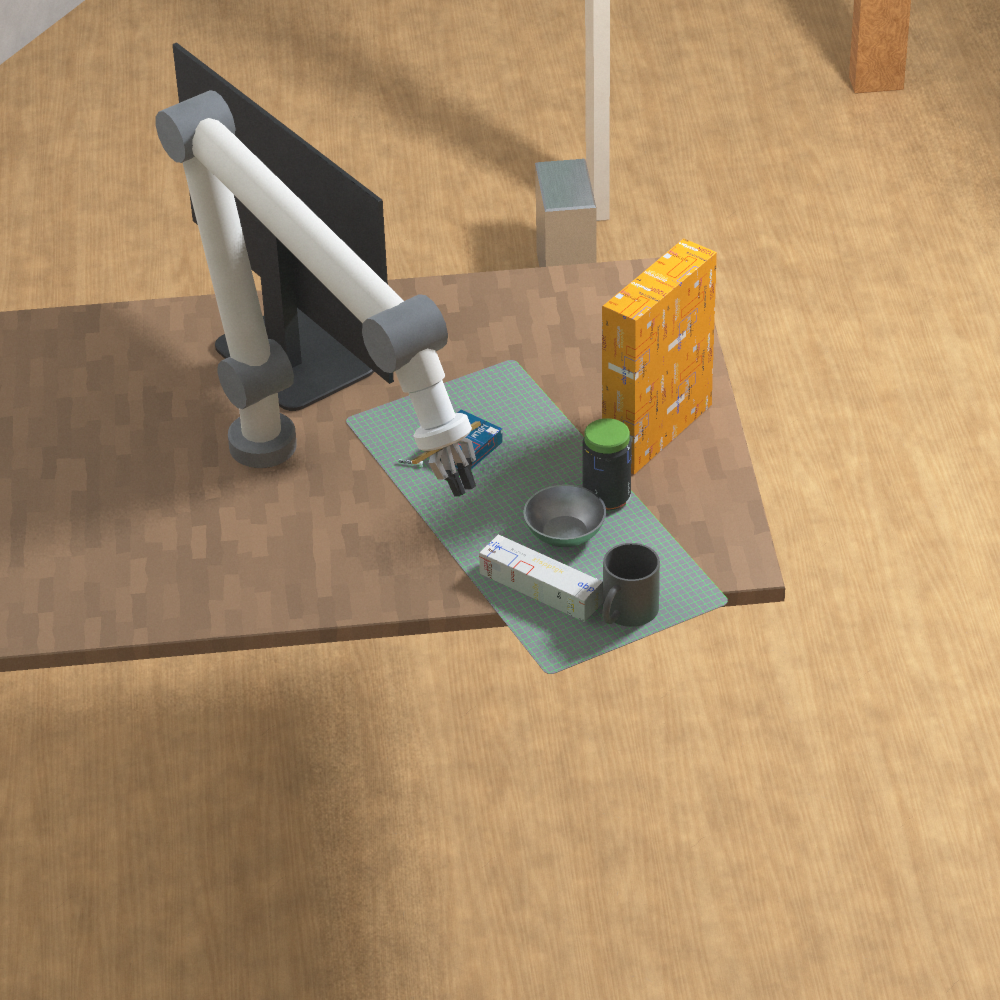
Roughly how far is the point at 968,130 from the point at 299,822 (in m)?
2.411

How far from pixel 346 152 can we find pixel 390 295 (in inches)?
102.47

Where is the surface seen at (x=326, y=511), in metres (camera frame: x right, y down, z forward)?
(-0.249, 0.016, 4.108)

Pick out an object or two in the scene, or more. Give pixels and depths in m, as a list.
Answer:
- mug [630, 585]: 3.862 m

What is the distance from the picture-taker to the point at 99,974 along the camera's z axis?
14.843 feet

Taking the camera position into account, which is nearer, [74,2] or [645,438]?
[645,438]

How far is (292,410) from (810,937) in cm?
118.4

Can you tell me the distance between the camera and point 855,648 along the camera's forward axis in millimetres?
5036

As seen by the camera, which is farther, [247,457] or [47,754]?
[47,754]

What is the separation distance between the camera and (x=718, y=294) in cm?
581.5

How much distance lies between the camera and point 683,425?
13.834ft

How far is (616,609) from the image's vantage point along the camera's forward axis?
3901mm

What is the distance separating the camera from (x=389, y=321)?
3632 millimetres

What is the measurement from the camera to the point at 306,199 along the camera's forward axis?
13.463ft

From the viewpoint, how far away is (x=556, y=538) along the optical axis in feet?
13.098

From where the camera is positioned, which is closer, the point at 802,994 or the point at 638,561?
the point at 638,561

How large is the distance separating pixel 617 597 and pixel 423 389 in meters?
0.433

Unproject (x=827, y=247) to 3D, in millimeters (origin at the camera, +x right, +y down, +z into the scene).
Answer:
(678, -522, 5927)
